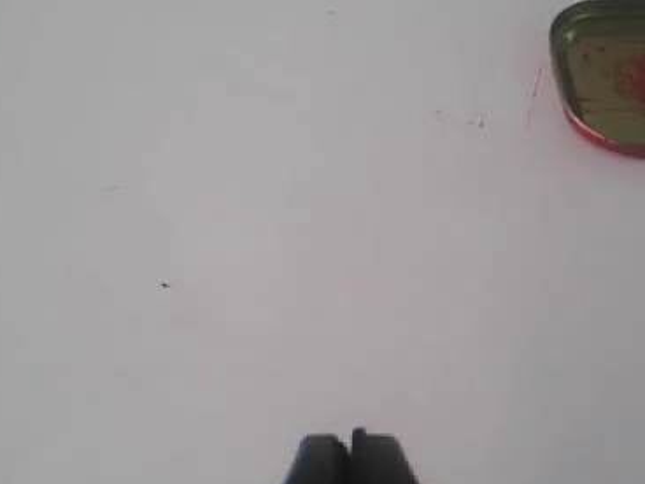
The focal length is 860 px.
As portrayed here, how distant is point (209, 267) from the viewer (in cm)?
30.6

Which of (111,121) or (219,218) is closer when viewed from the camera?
(219,218)

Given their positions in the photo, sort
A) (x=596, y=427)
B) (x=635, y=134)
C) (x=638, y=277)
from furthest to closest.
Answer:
(x=635, y=134), (x=638, y=277), (x=596, y=427)

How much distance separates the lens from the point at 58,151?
1.116ft

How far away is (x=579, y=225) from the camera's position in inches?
12.44

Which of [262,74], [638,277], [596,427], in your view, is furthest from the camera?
[262,74]

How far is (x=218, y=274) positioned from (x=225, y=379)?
4.2 cm

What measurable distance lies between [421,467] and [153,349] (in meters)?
0.10

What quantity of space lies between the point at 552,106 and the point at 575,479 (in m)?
0.16

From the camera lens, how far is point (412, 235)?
1.029 ft

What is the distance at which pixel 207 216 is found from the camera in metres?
0.32

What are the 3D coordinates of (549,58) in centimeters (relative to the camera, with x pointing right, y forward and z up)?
(9.6, 36.8, 7.8)

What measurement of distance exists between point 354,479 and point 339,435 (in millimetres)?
170

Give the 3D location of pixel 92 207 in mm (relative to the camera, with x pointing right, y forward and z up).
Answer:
(-86, 323, 13)

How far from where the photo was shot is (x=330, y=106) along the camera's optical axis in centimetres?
35.3

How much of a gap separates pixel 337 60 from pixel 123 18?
98 millimetres

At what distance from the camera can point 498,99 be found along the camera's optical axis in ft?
1.17

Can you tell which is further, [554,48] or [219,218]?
[554,48]

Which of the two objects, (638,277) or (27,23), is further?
(27,23)

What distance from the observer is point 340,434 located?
267mm

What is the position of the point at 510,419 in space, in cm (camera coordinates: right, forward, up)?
(5.9, 27.0, -5.6)

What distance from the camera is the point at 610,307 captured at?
295mm

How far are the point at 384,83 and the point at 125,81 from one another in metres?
0.11
